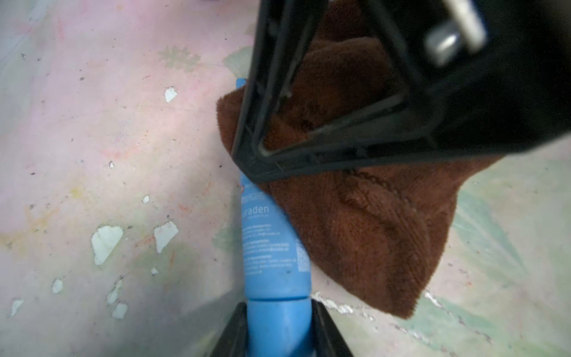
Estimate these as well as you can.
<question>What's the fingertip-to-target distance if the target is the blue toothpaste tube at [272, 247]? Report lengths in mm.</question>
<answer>30 mm</answer>
